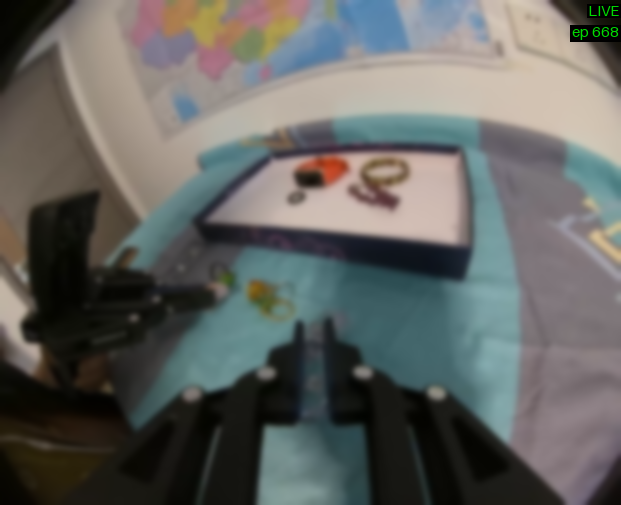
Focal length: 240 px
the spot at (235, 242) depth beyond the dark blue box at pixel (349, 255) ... 7.2 centimetres
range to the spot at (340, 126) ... 37.0 centimetres
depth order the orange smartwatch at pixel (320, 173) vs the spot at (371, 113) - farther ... The spot at (371, 113)
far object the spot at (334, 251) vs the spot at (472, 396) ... The spot at (334, 251)
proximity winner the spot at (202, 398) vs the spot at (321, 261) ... The spot at (202, 398)
